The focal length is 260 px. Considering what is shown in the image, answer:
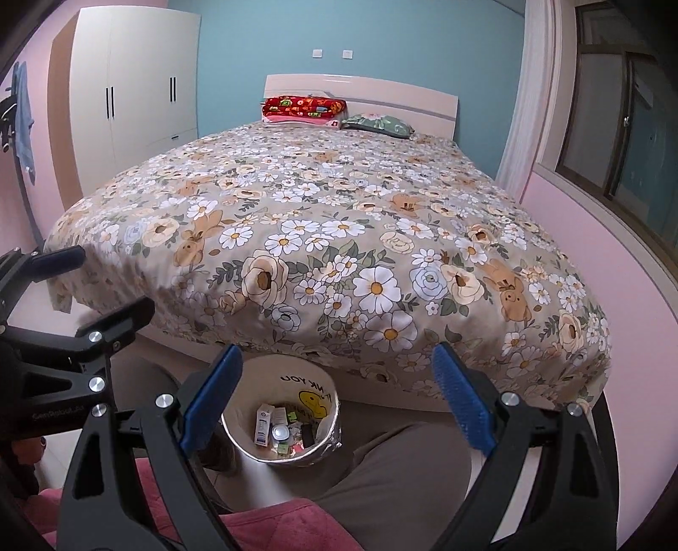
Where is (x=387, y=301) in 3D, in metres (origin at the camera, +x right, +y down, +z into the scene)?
(0.077, 0.034, 0.385)

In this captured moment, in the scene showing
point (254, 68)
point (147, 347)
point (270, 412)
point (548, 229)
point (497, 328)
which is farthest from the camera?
point (254, 68)

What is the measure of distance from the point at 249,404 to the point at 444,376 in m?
0.616

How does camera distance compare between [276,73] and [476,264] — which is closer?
[476,264]

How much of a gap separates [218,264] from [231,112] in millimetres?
2602

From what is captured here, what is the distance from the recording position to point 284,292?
41.1cm

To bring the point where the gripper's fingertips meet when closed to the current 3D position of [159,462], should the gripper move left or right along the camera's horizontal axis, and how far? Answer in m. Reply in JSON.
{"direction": "left", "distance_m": 0.051}

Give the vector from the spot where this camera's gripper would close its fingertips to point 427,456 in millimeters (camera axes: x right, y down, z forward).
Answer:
(112, 184, 122)

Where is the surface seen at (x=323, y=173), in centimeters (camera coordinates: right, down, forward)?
(-4.1, -33.2, 78.3)

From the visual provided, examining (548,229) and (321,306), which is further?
(548,229)

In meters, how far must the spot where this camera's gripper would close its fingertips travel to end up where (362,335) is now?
0.276

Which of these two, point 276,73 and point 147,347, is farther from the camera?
point 276,73

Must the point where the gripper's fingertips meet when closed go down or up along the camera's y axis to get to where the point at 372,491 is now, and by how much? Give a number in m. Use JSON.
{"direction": "down", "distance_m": 0.206}

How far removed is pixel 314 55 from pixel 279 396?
2587 mm

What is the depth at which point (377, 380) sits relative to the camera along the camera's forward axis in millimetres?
517

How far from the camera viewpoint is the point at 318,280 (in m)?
0.406

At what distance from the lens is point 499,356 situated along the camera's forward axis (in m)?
0.373

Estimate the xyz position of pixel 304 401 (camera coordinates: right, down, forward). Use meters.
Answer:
(-0.085, 0.329, 0.640)

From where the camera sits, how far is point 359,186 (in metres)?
0.717

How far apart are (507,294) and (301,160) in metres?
0.822

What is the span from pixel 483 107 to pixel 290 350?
8.217ft

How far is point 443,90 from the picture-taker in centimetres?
171.5

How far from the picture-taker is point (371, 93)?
1.849 meters

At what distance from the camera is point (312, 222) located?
510 millimetres

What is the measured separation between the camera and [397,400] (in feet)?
2.226

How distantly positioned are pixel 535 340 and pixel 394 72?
2361 mm

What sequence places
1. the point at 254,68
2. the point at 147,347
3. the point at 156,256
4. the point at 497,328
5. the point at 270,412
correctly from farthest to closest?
the point at 254,68, the point at 147,347, the point at 270,412, the point at 156,256, the point at 497,328
